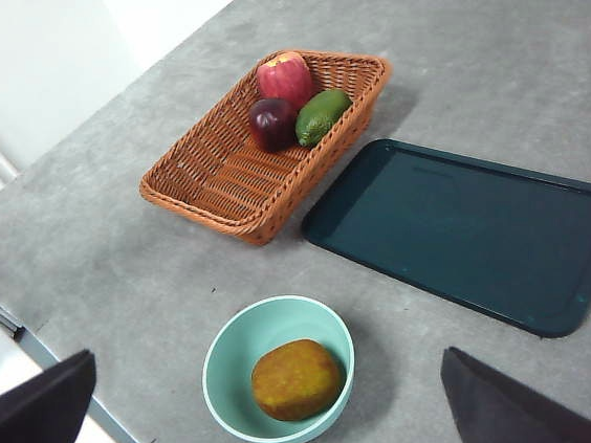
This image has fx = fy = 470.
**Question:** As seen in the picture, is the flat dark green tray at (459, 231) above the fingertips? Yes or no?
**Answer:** yes

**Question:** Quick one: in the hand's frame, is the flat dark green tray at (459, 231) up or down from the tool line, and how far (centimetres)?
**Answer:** down 7.3 cm

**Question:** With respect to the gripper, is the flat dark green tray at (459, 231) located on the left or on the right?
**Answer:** right

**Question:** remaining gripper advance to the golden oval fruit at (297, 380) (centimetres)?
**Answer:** 19.3 cm

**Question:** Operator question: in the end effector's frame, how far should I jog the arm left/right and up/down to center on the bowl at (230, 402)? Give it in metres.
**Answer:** left 0.031 m, then down 0.181 m

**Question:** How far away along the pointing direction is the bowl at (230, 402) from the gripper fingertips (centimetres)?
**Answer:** 20.7 cm

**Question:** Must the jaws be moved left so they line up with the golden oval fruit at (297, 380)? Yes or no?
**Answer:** no

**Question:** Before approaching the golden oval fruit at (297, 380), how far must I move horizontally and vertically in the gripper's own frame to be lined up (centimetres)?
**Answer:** right 2.1 cm, then down 15.0 cm

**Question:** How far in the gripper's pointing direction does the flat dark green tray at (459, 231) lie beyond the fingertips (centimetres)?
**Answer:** 31.7 cm

